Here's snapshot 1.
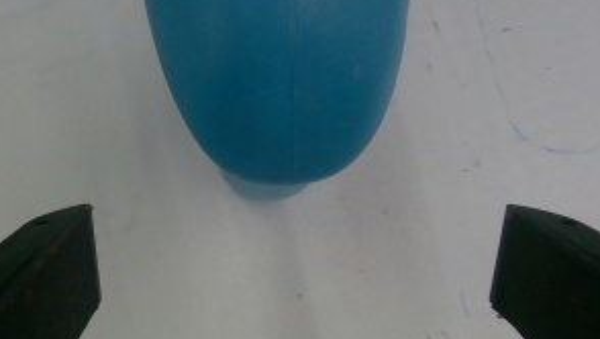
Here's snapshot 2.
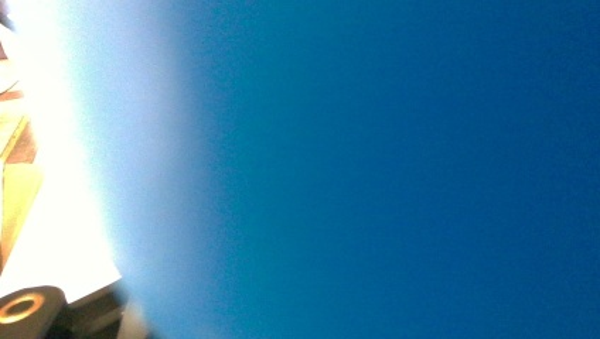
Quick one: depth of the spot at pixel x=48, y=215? 19.2 centimeters.
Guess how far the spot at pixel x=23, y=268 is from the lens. 16.9 centimeters.
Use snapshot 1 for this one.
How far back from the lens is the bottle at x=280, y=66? 7.9 centimeters.
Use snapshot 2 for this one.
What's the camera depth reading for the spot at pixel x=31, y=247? 17.8 centimeters.
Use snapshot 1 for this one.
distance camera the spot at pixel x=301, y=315 23.7 centimeters.
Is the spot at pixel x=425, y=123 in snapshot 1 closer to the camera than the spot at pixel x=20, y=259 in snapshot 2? No.
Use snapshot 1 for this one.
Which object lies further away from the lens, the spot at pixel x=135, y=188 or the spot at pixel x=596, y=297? The spot at pixel x=135, y=188.
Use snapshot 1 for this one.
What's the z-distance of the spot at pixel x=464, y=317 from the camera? 24.7 centimeters.
